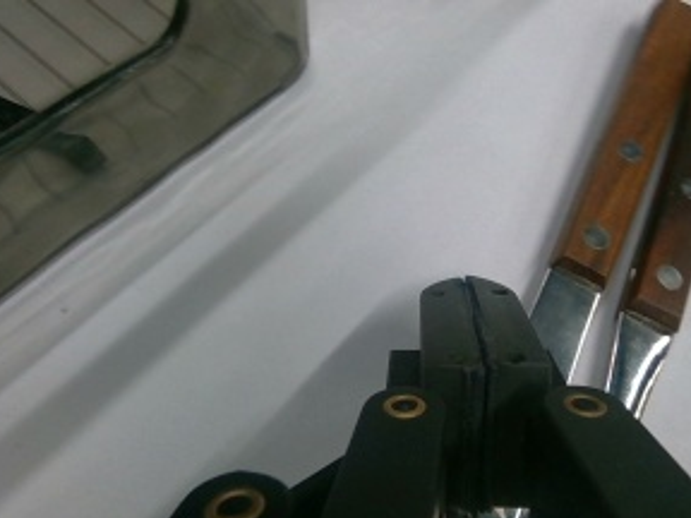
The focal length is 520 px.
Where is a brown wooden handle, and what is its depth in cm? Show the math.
Pixel: (610, 188)
Endpoints: (607, 131), (656, 150)
Apparent span = sqrt((656 - 607)^2 + (150 - 131)^2) = 53 px
Actual span: about 1.3 cm
Depth = focal length * actual span / apparent span = 520 * 1.3 / 53 = 12.8 cm
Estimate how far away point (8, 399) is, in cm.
9.7
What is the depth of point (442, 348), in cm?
7.9
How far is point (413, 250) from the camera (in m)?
0.12
